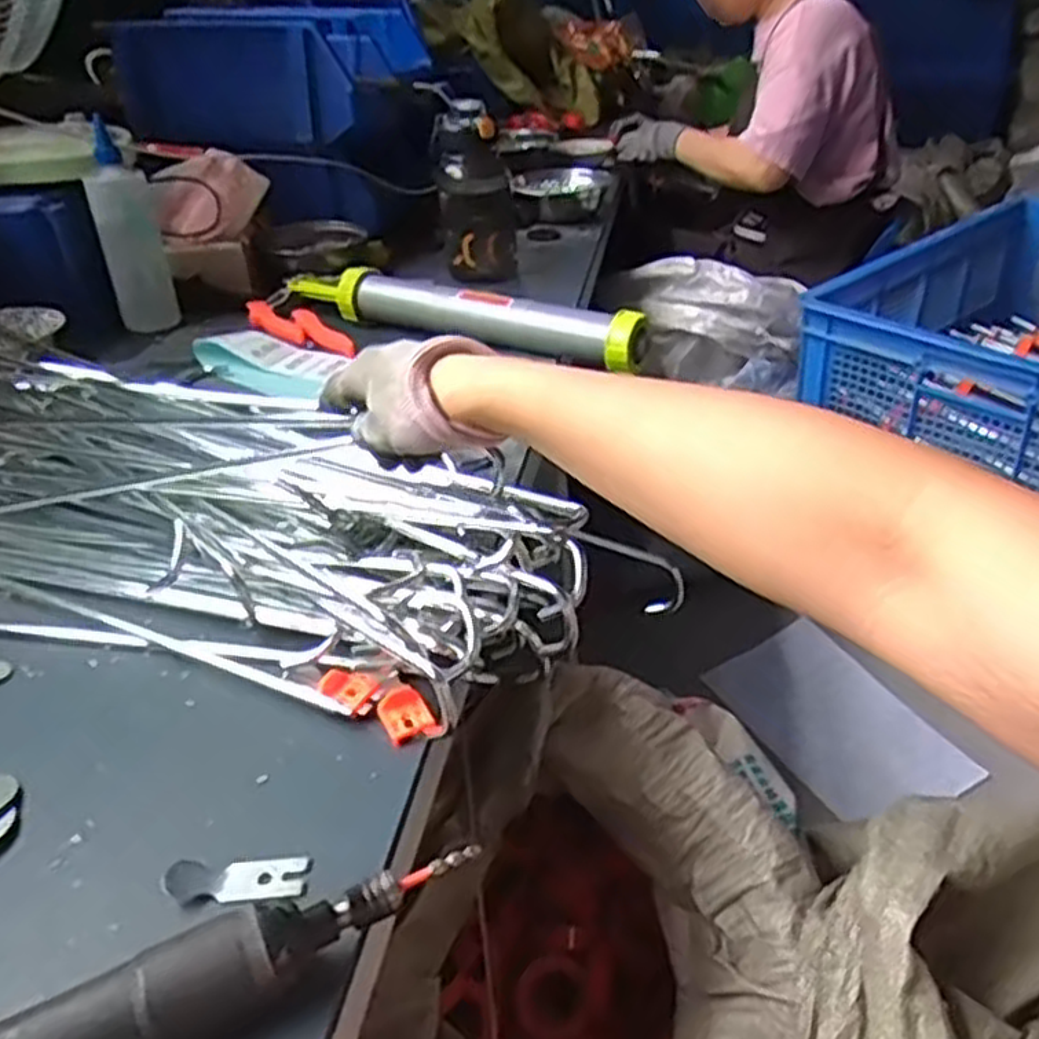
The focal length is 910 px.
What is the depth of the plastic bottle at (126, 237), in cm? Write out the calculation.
Endpoints: (96, 114), (157, 333)
True span: about 25.7 cm
Span in the image = sqrt((157 - 96)^2 + (333 - 114)^2) = 227 px
Depth = focal length * true span / span in the image = 910 * 25.7 / 227 = 103.0 cm
